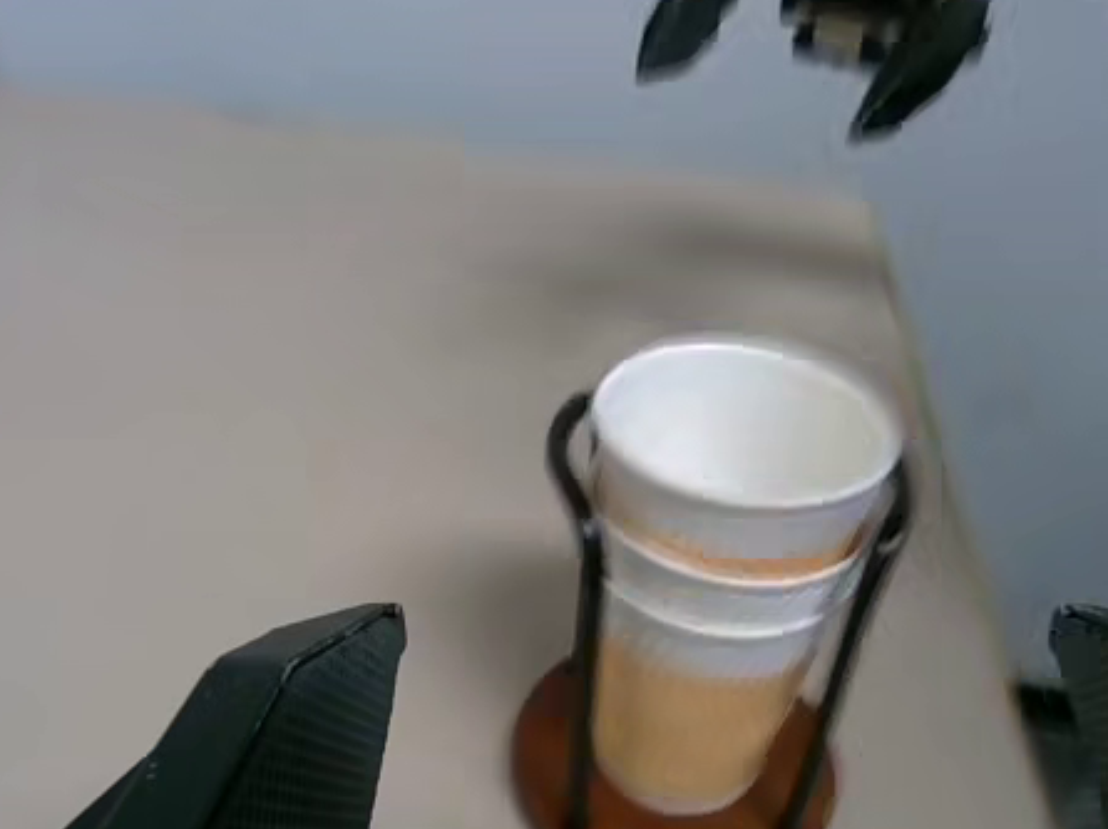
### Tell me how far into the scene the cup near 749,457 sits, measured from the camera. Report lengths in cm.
Maybe 26.2 cm.

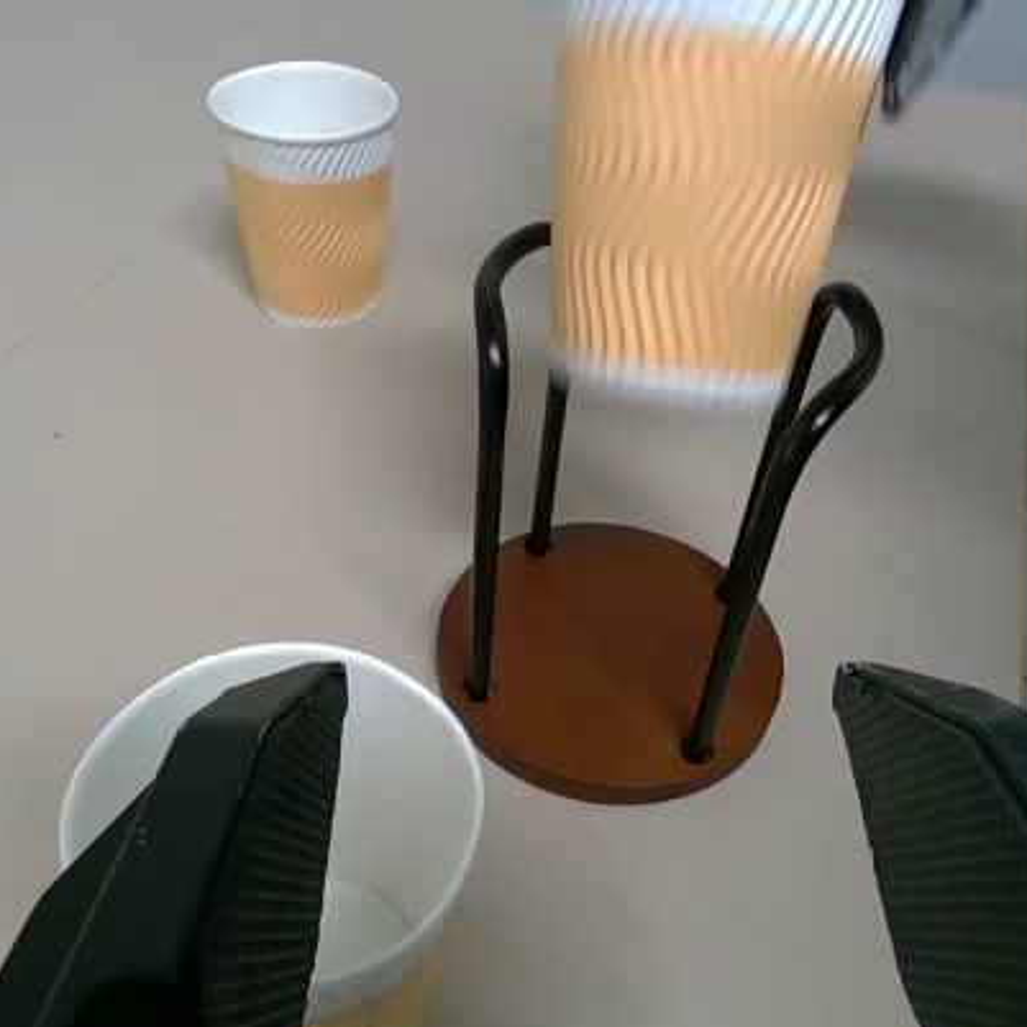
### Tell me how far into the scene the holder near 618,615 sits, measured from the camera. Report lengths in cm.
Maybe 31.5 cm.

